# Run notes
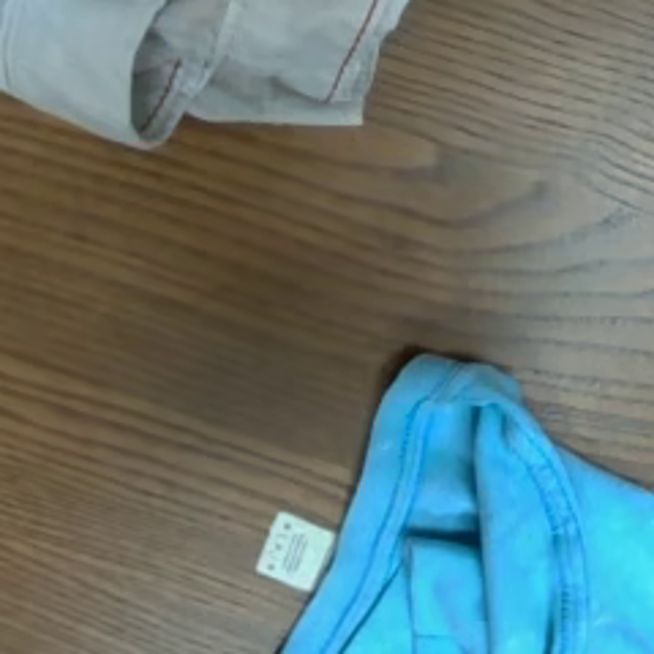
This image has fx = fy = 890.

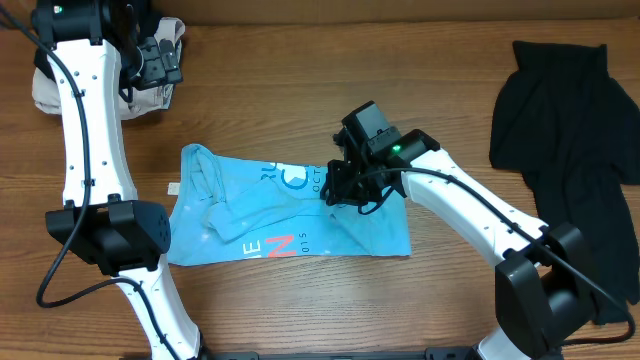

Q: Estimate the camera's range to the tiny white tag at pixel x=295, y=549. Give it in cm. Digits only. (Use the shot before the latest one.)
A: 33.2
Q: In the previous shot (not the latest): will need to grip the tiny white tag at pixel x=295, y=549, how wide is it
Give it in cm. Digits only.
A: 2.5
